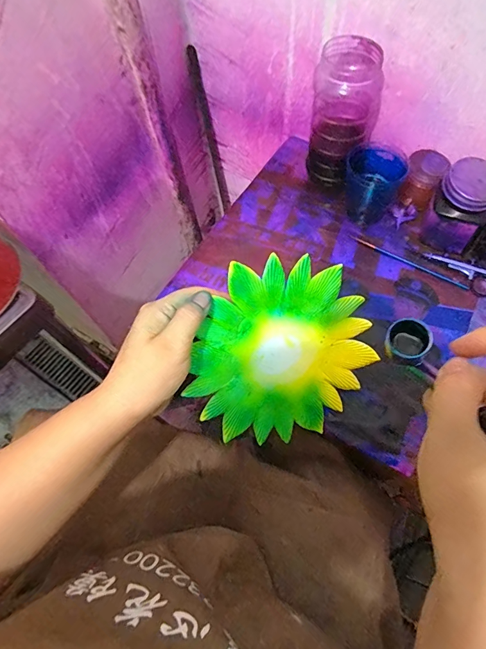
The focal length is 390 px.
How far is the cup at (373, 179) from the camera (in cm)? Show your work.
Edge pixels: (371, 143), (371, 224)
Physical size across the line of sight: about 10.8 cm
Size in pixels = 224 - 143 = 81 px
Depth = focal length * physical size / size in pixels = 390 * 10.8 / 81 = 52.0 cm
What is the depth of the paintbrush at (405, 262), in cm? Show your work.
Edge pixels: (353, 238), (469, 289)
Physical size across the line of sight: about 16.5 cm
Size in pixels = sqrt((469 - 353)^2 + (289 - 238)^2) = 127 px
Depth = focal length * physical size / size in pixels = 390 * 16.5 / 127 = 50.7 cm
